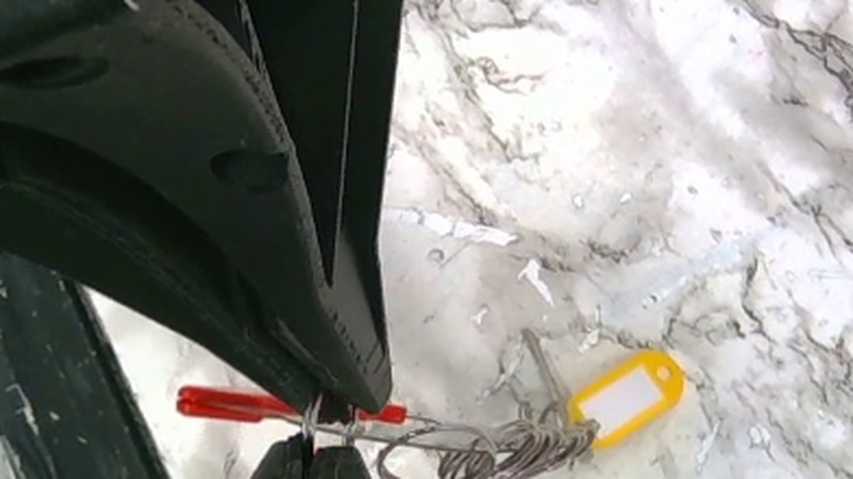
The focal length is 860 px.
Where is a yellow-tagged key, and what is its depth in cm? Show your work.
Position in the image: (636, 392)
Edges: (598, 419), (677, 365)
Size in pixels = √((677 - 598)² + (419 - 365)²) = 96 px
Physical size ≈ 3.4 cm
Depth = focal length × physical size / size in pixels = 860 × 3.4 / 96 = 30.5 cm
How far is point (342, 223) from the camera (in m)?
0.147
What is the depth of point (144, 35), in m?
0.063
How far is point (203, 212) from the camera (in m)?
0.103
